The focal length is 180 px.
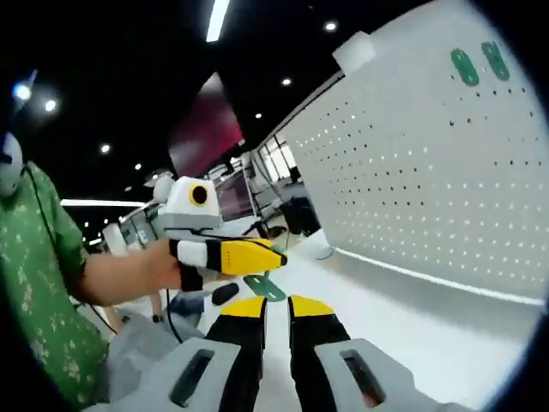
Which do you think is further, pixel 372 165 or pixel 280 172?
pixel 280 172

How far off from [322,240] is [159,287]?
1.687ft

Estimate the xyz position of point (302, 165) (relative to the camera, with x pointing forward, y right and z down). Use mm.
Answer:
(456, 65, -122)

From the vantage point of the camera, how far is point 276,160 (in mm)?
6366

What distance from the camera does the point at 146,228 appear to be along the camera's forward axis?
5.062m

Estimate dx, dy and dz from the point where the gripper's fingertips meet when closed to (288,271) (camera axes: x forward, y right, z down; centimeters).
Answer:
(38.4, 2.2, 11.8)

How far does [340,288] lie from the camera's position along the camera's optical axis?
34.5 centimetres

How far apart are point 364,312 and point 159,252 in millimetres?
334

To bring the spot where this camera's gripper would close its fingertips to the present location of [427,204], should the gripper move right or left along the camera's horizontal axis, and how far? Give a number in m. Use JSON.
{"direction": "right", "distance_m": 0.205}

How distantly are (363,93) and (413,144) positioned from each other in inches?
4.11

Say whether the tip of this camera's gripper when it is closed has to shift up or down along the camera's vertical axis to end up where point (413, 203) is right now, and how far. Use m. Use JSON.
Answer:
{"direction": "up", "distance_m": 0.068}

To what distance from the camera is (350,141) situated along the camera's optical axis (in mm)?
280

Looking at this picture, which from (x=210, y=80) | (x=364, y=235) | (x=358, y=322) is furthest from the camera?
(x=210, y=80)

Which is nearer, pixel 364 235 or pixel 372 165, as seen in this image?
pixel 372 165

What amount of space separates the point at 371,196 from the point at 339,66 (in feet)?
13.737

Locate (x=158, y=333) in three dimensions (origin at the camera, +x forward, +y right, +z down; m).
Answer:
(0.233, -0.229, 0.233)

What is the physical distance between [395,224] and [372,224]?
56 mm

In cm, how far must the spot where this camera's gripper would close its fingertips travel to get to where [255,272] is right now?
3.0

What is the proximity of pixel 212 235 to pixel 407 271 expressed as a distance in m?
0.351

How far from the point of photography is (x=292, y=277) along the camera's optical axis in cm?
47.1

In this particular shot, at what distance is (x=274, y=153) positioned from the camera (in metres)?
6.367

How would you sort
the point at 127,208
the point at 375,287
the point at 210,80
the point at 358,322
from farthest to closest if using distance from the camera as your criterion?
the point at 127,208
the point at 210,80
the point at 375,287
the point at 358,322

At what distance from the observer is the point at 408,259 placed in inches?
10.42

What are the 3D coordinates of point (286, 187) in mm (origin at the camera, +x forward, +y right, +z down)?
(3054, 150, -421)

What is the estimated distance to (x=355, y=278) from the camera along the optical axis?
1.152 ft

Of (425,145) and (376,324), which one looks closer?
(425,145)

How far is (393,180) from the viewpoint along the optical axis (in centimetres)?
23.8
